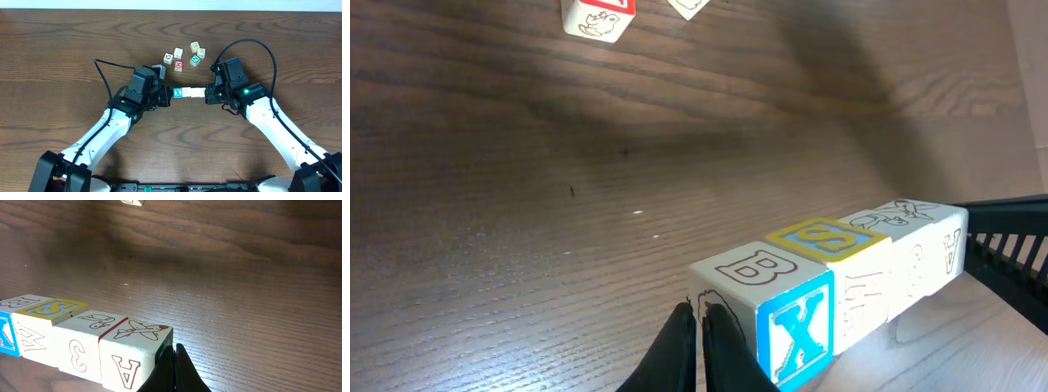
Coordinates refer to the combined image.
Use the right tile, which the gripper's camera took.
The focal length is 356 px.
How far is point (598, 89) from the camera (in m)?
0.198
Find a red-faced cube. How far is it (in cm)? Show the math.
Pixel: (599, 15)
Opposite edges: (562, 21), (630, 21)
Size in the image = 630 - 562 = 68 px
Physical size ~ 3.6 cm
Depth = focal length * physical size / size in the image = 356 * 3.6 / 68 = 18.8 cm
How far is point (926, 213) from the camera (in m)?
0.138
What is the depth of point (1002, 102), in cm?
57.8
